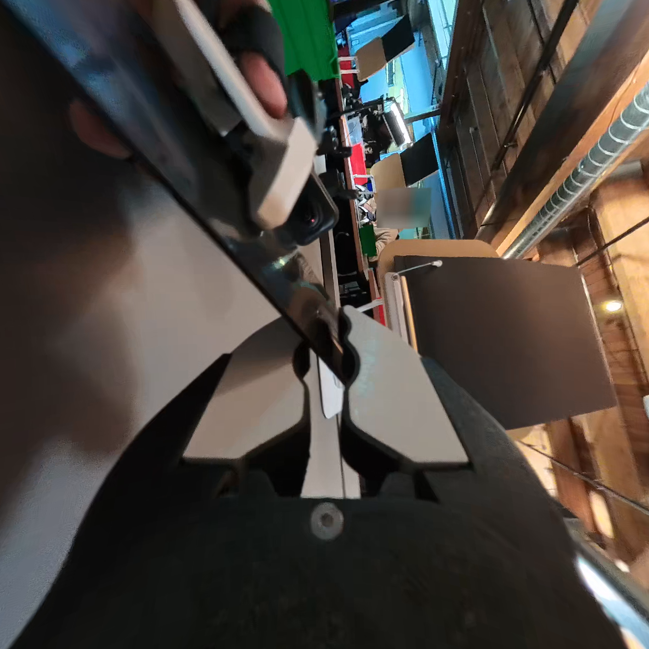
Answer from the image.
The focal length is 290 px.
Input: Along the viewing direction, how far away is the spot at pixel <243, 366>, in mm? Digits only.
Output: 91
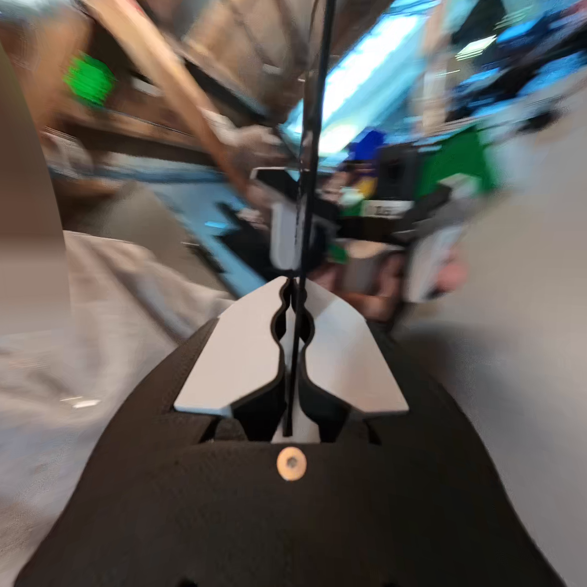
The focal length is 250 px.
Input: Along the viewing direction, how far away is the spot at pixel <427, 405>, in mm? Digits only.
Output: 67
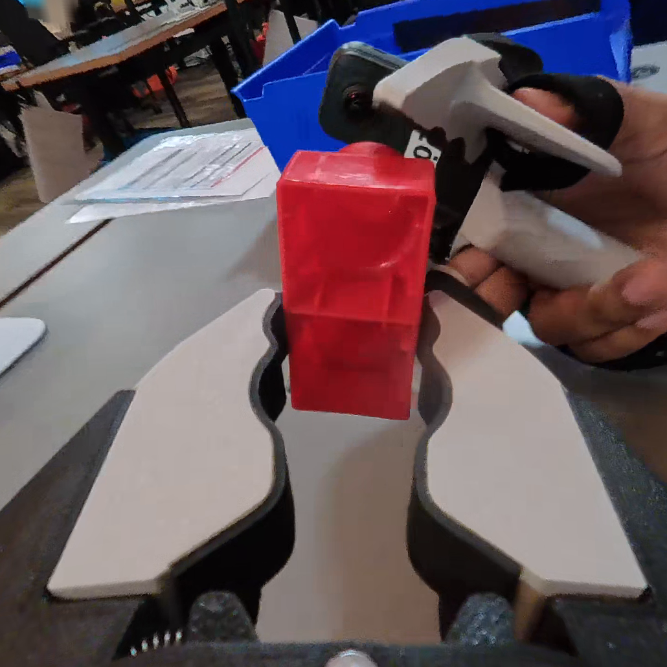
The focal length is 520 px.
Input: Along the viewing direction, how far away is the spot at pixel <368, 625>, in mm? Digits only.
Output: 185
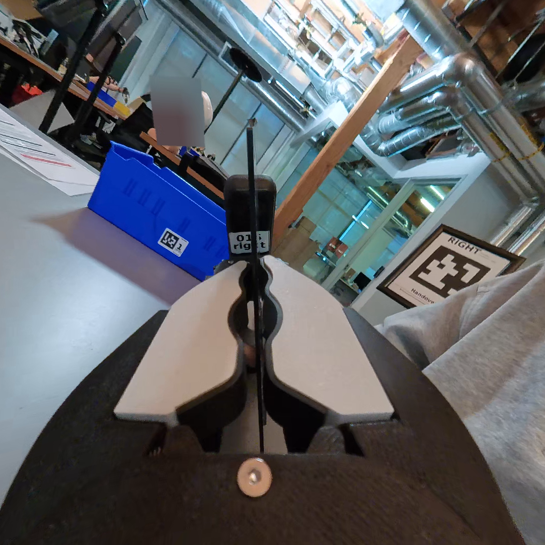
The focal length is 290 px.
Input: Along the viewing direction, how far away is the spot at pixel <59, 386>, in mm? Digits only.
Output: 165
